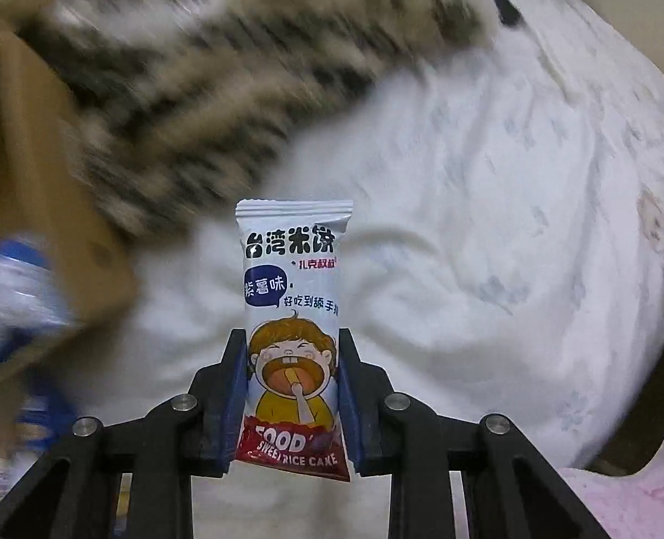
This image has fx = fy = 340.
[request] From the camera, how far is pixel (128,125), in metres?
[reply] Approx. 0.157 metres.
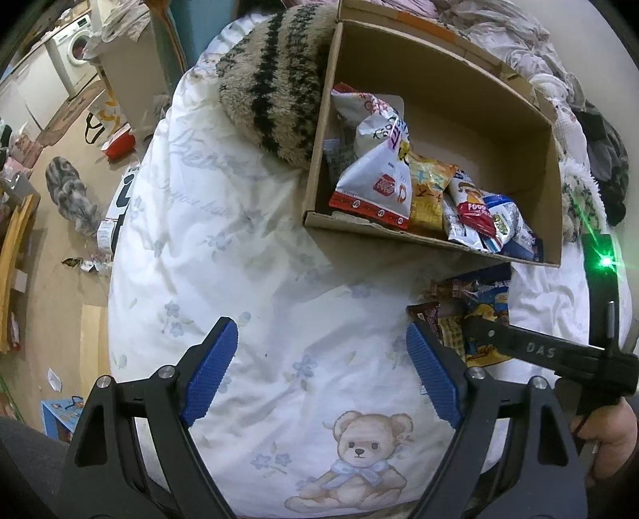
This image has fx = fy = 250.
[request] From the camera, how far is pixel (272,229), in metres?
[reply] Approx. 0.228 metres.
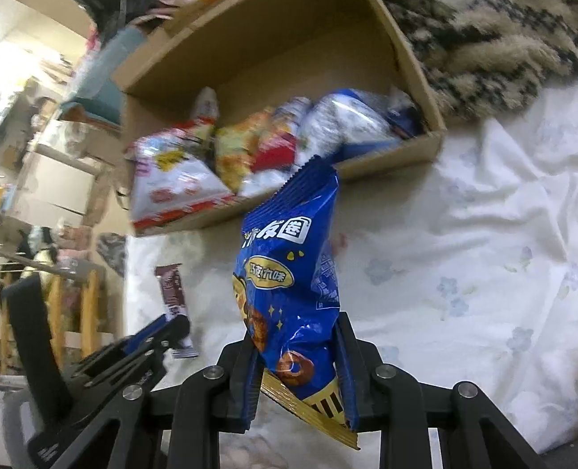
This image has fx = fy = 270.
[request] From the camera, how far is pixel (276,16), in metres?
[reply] Approx. 0.205 metres.
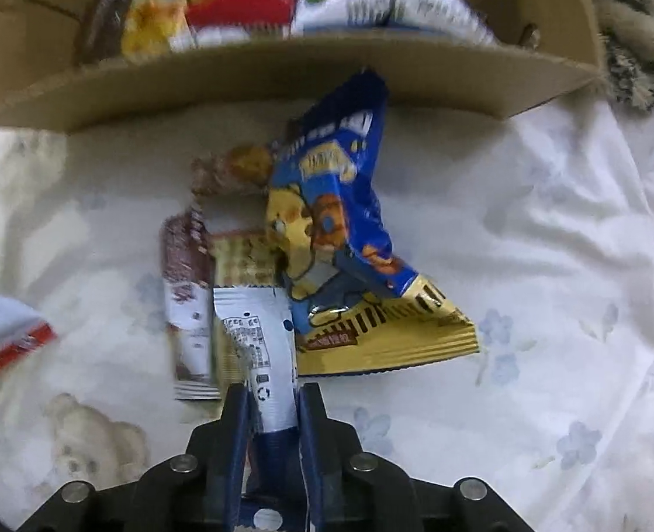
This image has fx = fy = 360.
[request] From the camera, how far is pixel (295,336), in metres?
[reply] Approx. 0.129 metres.
